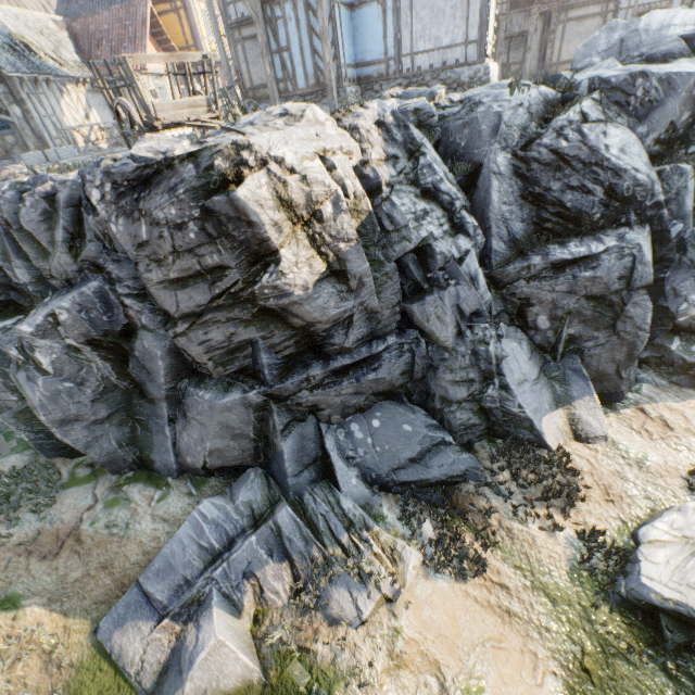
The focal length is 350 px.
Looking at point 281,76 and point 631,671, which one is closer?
point 631,671

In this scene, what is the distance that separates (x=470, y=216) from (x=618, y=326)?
492 cm

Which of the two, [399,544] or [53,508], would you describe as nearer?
[399,544]

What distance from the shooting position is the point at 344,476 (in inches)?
327

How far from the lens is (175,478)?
8.73m

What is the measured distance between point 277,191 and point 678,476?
11.1 meters

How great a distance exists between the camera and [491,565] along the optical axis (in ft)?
23.5

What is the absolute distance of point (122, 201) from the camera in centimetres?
592

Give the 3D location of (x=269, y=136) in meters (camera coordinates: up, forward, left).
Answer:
(3.50, 5.76, 1.29)

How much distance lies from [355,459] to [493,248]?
6285 mm

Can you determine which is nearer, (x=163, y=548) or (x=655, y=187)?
(x=163, y=548)

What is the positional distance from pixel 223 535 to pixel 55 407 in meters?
4.67

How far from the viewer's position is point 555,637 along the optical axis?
6312 mm

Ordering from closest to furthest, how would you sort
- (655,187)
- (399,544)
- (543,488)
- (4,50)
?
1. (399,544)
2. (543,488)
3. (655,187)
4. (4,50)

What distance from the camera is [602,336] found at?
9.28m

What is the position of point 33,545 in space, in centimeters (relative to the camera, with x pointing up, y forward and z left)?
(-432, 757, 685)

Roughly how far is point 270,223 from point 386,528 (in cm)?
678

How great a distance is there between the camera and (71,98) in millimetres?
18016

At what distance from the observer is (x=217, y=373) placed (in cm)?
753

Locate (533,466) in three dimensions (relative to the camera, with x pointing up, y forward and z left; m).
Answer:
(-2.91, 8.51, -4.56)

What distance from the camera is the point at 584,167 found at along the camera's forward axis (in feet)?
28.5

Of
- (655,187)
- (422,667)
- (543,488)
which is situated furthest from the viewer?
(655,187)

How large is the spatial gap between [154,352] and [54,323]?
198 cm
